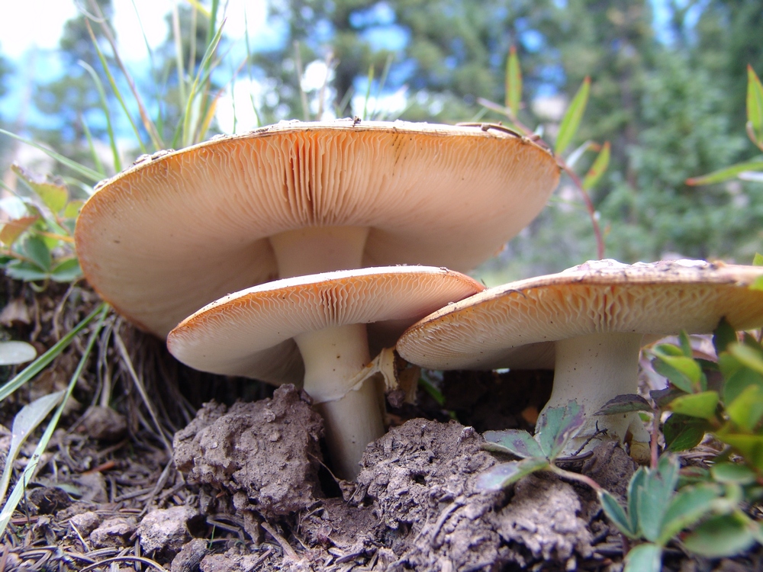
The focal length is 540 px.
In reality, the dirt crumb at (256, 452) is 3.5 cm wide.
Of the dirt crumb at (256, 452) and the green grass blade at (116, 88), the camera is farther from the green grass blade.
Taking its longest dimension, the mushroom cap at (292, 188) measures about 12.7 cm.
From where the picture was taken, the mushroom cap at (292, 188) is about 13.6 cm away.
